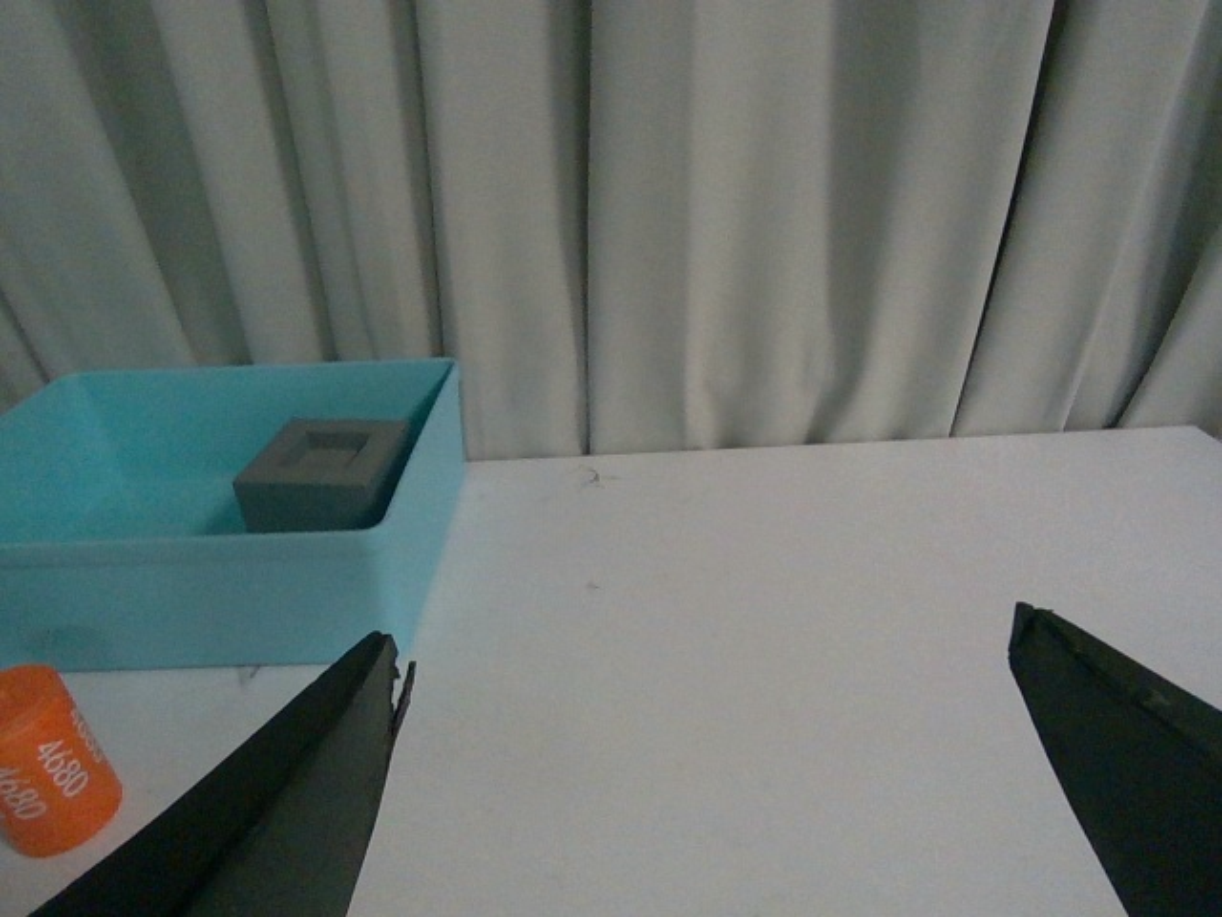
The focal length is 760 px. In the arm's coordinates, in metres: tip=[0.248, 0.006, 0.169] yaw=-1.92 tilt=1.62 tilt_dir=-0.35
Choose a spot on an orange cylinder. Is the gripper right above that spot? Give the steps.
Orange cylinder: at (62, 791)
Spot straight below the gripper: below the picture
Error right in the picture ~ -0.269 m
Error up in the picture ~ 0.161 m
Picture right, in the arm's axes = (cos(yaw), sin(yaw)) = (cos(-1.92), sin(-1.92)) = (-0.342, -0.940)
Picture up, in the arm's axes = (-sin(yaw), cos(yaw)) = (0.940, -0.342)
Move = error right * picture right + error up * picture up = -0.269 * (-0.342, -0.940) + 0.161 * (0.940, -0.342) = (0.243, 0.198) m
Goal = tip + move = (0.248, 0.006) + (0.243, 0.198) = (0.491, 0.204) m
Length of the move = sqrt(0.243**2 + 0.198**2) = 0.313 m
Lined up (within 0.02 m)? 0.313 >= 0.02, so no
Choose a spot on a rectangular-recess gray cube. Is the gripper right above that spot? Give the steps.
Rectangular-recess gray cube: at (325, 476)
Spot straight below the gripper: below the picture
Error right in the picture ~ -0.199 m
Error up in the picture ~ 0.353 m
Picture right, in the arm's axes = (cos(yaw), sin(yaw)) = (cos(-1.92), sin(-1.92)) = (-0.342, -0.940)
Picture up, in the arm's axes = (-sin(yaw), cos(yaw)) = (0.940, -0.342)
Move = error right * picture right + error up * picture up = -0.199 * (-0.342, -0.940) + 0.353 * (0.940, -0.342) = (0.400, 0.066) m
Goal = tip + move = (0.248, 0.006) + (0.400, 0.066) = (0.648, 0.072) m
Length of the move = sqrt(0.400**2 + 0.066**2) = 0.405 m
Lined up (within 0.02 m)? 0.405 >= 0.02, so no
